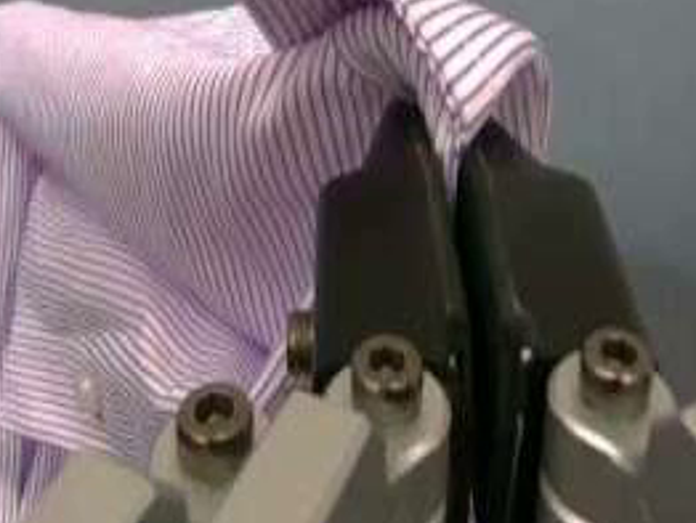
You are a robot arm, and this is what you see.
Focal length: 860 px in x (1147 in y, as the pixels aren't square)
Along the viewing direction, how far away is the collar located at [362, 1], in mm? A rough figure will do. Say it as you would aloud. one hundred forty millimetres
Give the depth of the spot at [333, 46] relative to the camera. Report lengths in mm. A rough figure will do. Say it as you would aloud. one hundred forty-three millimetres
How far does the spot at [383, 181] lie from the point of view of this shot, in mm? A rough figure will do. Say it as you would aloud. one hundred eighteen millimetres
